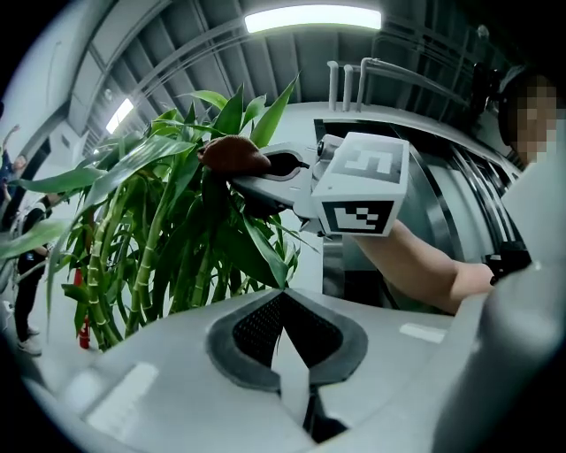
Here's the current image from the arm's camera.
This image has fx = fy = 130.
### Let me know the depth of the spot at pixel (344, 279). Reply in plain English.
I'd say 0.454 meters.

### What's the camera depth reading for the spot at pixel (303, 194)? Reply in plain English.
I'd estimate 0.138 meters.

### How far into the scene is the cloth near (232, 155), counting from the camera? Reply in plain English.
That's 0.139 meters.

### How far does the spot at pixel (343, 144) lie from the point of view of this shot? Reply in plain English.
0.114 meters, roughly.

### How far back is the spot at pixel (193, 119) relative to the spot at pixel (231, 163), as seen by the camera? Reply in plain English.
0.051 meters, approximately.

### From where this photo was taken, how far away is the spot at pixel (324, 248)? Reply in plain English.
Roughly 0.516 meters from the viewpoint.

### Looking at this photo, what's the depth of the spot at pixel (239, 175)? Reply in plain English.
Approximately 0.163 meters.

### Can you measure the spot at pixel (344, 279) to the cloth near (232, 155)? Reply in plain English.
Best guess: 0.515 meters.

